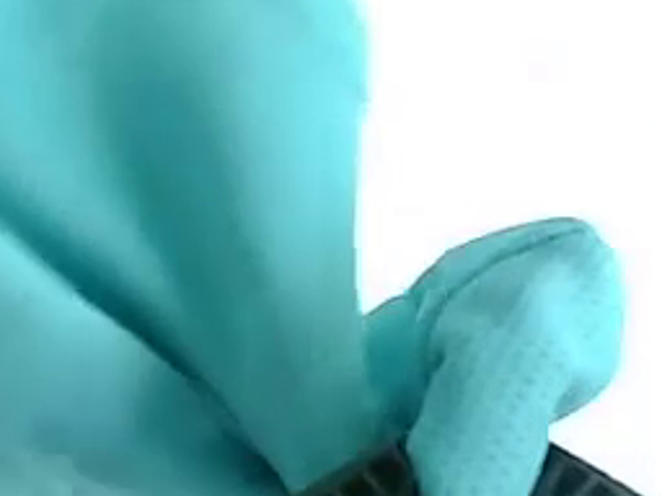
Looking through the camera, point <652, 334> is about 336 mm away.
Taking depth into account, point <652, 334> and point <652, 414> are 24 mm apart.
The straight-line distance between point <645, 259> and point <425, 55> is 88 mm.
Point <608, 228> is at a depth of 337 mm.
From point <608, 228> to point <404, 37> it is 81 mm.
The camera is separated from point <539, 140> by 335 mm.
